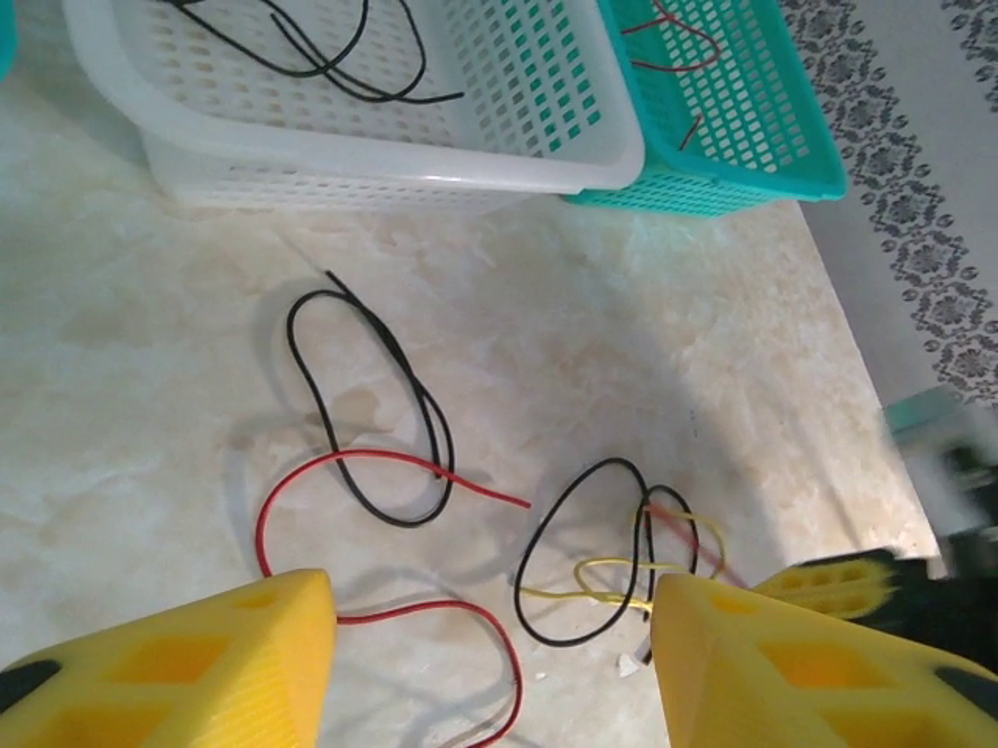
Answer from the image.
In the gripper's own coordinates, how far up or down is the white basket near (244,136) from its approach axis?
Move the gripper 2.2 in up.

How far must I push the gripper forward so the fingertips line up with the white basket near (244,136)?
Still 5.8 in.

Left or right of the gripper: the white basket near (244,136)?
Looks like left.

